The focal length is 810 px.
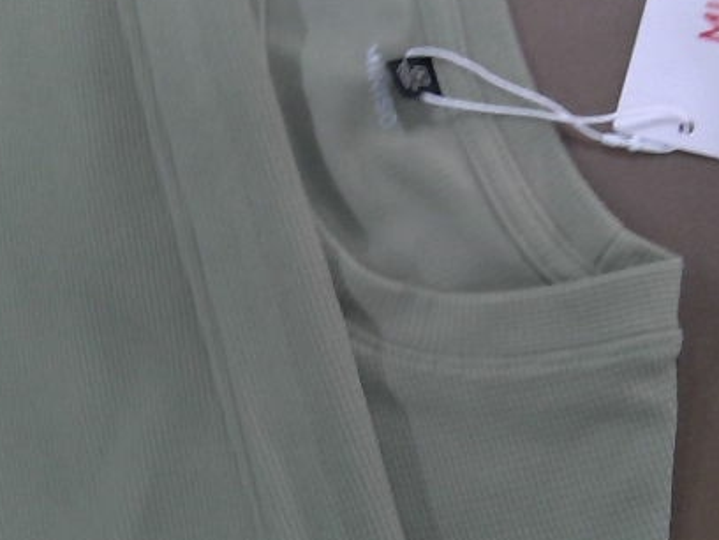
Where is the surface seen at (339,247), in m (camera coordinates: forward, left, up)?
(0.249, 0.006, 0.007)

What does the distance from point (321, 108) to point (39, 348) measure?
11.8 cm

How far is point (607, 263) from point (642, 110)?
4.6 centimetres

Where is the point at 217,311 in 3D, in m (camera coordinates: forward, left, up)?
(0.255, 0.043, -0.013)

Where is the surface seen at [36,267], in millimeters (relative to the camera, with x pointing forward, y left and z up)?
(273, 104, 1)

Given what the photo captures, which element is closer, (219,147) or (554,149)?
(554,149)

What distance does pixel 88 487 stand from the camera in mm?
258

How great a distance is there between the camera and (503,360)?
23.0 cm

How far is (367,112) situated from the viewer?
0.252m

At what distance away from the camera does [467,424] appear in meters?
0.231

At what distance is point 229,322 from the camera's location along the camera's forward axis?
0.254 metres

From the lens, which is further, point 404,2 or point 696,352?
point 404,2

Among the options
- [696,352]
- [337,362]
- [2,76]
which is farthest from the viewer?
[2,76]

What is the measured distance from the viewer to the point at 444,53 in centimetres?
24.8

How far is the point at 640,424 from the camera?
0.714 ft

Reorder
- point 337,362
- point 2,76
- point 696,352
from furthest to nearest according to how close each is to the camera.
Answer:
point 2,76, point 337,362, point 696,352

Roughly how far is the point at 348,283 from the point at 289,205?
3.1 centimetres

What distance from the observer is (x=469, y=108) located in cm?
24.2

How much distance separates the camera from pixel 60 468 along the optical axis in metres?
0.262

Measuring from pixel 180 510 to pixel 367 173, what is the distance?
0.381 ft

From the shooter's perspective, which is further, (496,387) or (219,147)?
(219,147)

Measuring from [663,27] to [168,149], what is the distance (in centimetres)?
15.7

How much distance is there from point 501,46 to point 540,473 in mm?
126
